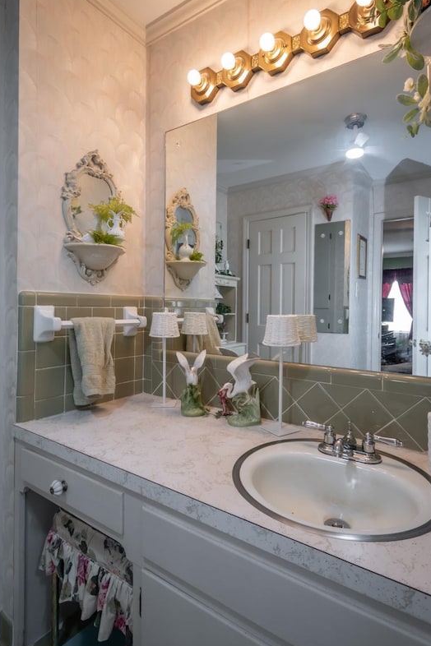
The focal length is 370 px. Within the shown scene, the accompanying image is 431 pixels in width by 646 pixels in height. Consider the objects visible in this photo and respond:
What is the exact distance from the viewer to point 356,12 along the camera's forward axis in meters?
1.12

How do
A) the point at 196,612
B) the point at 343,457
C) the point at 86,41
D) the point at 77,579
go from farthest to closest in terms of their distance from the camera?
the point at 86,41
the point at 77,579
the point at 343,457
the point at 196,612

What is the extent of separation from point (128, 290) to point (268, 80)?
1056 millimetres

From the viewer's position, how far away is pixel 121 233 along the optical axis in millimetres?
1559

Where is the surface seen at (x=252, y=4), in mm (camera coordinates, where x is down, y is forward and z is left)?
(-1240, 1384, -143)

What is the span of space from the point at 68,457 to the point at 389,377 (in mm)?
1014

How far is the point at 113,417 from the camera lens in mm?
1449

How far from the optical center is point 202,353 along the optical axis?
1.51 meters

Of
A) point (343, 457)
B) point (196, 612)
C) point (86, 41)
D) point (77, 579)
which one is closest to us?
point (196, 612)

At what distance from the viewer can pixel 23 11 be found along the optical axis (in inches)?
51.4

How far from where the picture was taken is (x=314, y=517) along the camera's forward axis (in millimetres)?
999

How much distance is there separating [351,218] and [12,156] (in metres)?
1.22

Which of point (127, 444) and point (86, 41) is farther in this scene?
point (86, 41)

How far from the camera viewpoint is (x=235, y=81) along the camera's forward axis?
4.68 ft

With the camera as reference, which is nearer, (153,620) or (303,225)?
(153,620)

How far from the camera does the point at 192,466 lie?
100cm

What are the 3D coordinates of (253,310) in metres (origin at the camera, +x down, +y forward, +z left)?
(-0.05, 1.43, -0.15)

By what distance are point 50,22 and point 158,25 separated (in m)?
0.51

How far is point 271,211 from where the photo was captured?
1369mm

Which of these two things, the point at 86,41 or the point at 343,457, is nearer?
the point at 343,457

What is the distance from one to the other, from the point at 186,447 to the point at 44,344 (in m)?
0.70

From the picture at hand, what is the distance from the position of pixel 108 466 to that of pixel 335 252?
3.16 ft

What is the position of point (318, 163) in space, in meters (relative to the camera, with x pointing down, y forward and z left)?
(-0.56, 1.25, -0.36)
